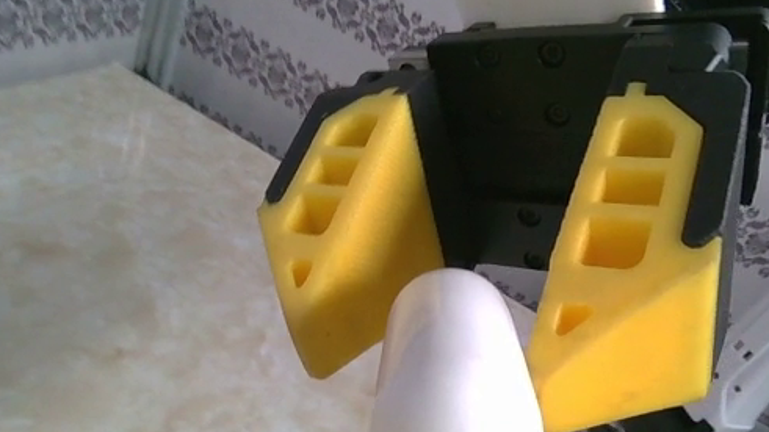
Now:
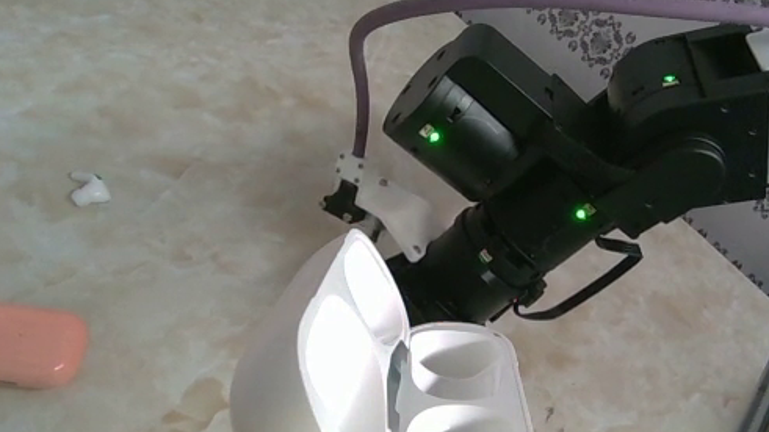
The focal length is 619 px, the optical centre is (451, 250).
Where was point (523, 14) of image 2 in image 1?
[270, 101]
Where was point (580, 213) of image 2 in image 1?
moved
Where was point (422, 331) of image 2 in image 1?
moved
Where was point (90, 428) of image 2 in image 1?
out of view
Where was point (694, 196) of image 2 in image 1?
moved
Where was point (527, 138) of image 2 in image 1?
moved
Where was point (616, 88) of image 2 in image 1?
moved
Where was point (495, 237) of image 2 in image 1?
moved
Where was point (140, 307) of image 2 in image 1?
out of view
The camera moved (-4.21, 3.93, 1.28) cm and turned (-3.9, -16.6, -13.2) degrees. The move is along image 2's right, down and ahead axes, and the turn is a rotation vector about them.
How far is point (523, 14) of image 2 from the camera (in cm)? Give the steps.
Match in image 1: (270, 101)
Lens distortion: small
Corrected for the turn = (270, 101) rotated by (3.9, 16.6, 13.2) degrees = (494, 45)
Shift in y = 45 - 14 = 31 px
Pixels from centre = 45 - 250 = -205 px
Depth = (focal length × move down - pixels from centre × move ahead) / shift = (619 × 3.93 - (-205) × 1.28) / 31 = (2432.67 - (-262.4)) / 31 = 2695.07 / 31 = 86.9 cm
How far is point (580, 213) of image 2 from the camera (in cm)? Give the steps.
Match in image 1: it moved, so can't triangulate
Depth ≈ 30.3 cm
